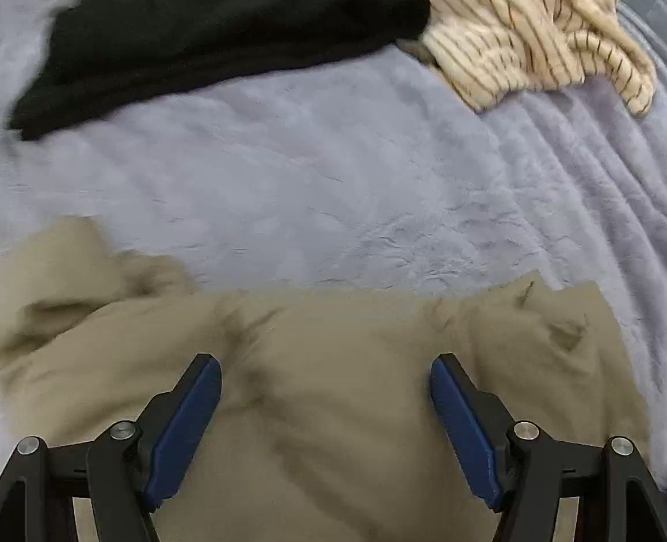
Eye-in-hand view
Question: Is a folded black garment visible?
Answer: yes

Question: What's the distance from my viewpoint to the spot at pixel 86,209? Answer in cm. Digits only.
Answer: 25.0

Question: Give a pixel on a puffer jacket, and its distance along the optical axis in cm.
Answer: not in this picture

Question: How long would a straight line from the spot at pixel 69,154 to the spot at pixel 68,125 be? Answer in cm. Digits only.
Answer: 5.0

Question: Where in the image do you see the lavender bed cover, and how far from the camera (in cm)?
Answer: 299,183, 26.1cm

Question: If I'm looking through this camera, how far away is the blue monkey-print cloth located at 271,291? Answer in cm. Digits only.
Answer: blue monkey-print cloth not visible

